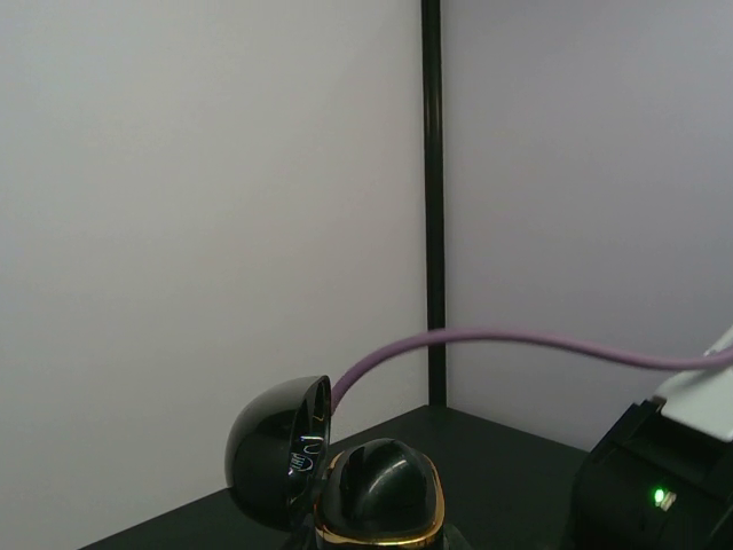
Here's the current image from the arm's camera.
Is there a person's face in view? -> No, no face is visible.
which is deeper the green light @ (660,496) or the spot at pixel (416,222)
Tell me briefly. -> The spot at pixel (416,222).
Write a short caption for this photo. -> Purple cable and glossy black objects in a corner
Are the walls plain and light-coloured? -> Yes, the walls are plain and pale.
